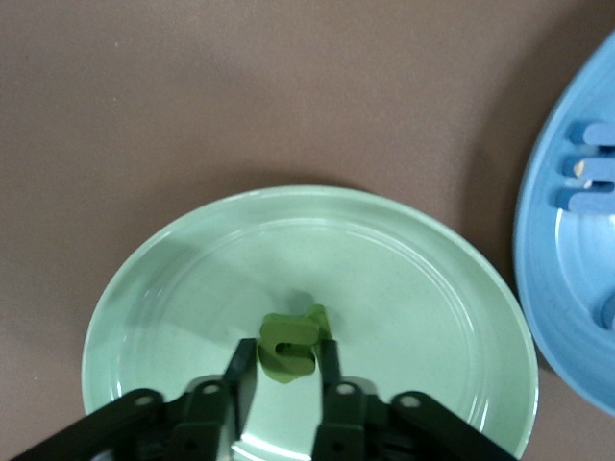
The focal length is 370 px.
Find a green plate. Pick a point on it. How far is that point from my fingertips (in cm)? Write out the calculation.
Where the fingertips would meet: at (287, 375), depth ≈ 16.4 cm
Green plate: at (426, 319), depth ≈ 17.3 cm
Ahead = object depth - fingertip depth = 17.3 - 16.4 = 0.9 cm
Right of the fingertips ≈ 6.4 cm
Down from the fingertips ≈ -2.3 cm
Total distance = √(ahead² + right² + down²) = √(0.9² + 6.4² + (-2.3)²) = 6.9 cm
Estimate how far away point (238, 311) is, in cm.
17.6
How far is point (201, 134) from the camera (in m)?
0.16
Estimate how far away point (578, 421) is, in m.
0.19
